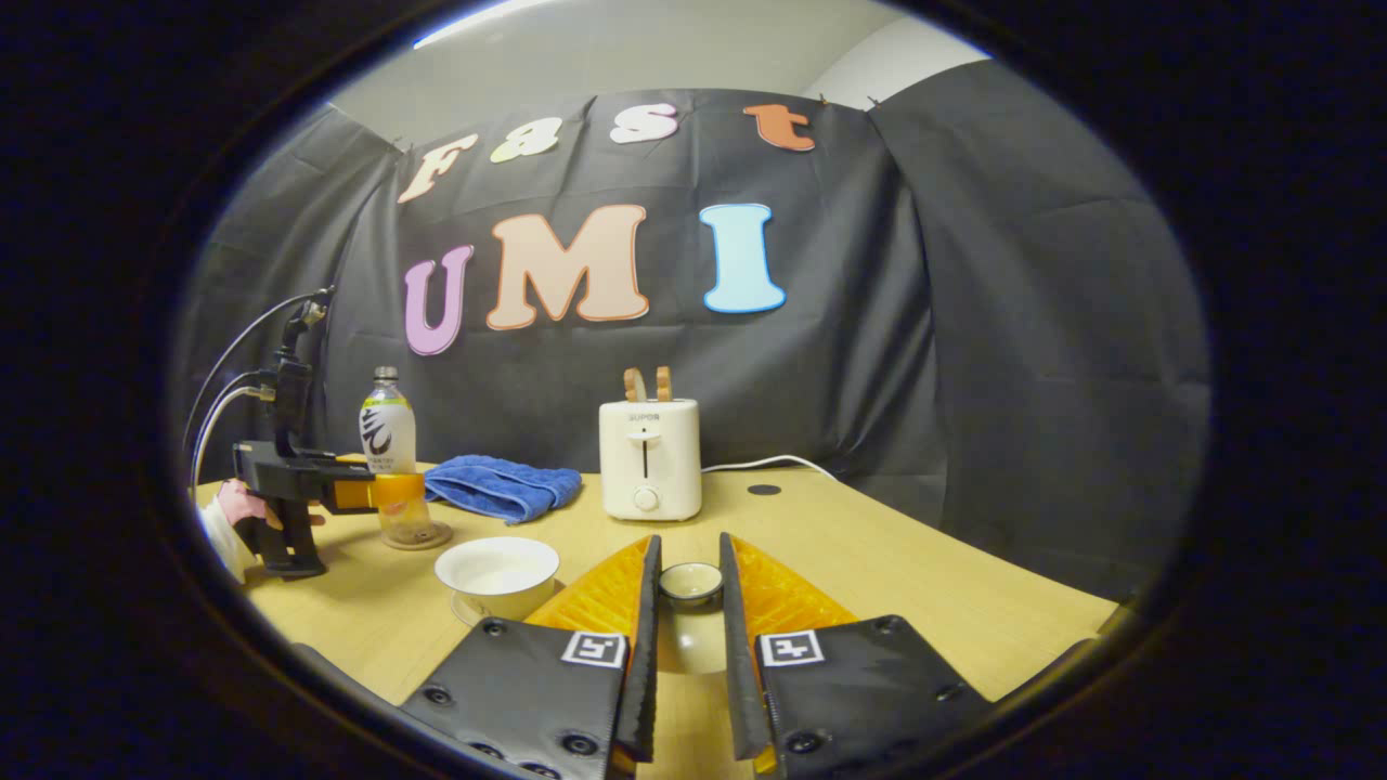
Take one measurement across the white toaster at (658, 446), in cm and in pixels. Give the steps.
Real span ≈ 13.1 cm
Edge pixels: (599, 446), (699, 446)
Apparent span = 699 - 599 = 100 px
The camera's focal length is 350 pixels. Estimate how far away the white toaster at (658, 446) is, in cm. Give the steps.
Depth = focal length · real span / apparent span = 350 · 13.1 / 100 = 45.9 cm
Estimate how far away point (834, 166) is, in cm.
73.8
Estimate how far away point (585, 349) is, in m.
0.748
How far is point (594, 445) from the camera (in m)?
0.765
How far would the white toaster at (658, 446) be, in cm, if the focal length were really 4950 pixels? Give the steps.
Depth = focal length · real span / apparent span = 4950 · 13.1 / 100 = 648.5 cm
